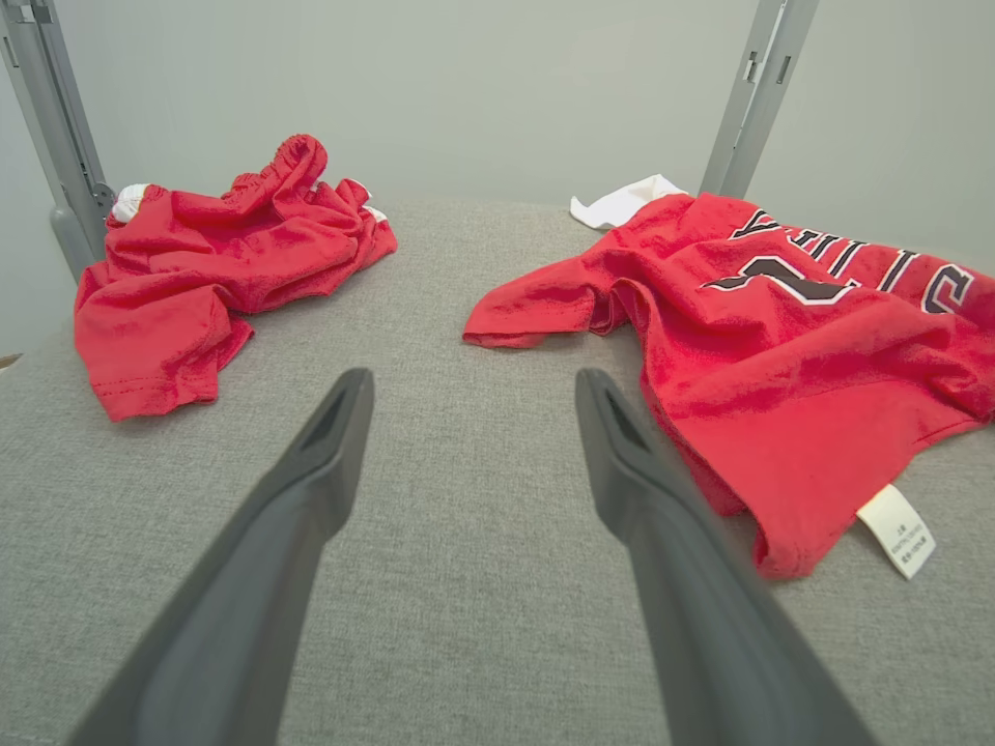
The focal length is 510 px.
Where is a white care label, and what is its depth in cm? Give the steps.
Location: (888, 514)
Edges: (874, 497), (923, 563)
Apparent size = √((923 - 874)² + (563 - 497)²) = 82 px
Real size ≈ 3.2 cm
Depth = focal length · real size / apparent size = 510 · 3.2 / 82 = 19.9 cm
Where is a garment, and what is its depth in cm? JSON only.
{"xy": [216, 257], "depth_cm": 30.1}
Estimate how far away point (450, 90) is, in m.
0.728
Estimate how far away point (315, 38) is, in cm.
69.8
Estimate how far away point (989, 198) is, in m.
0.751
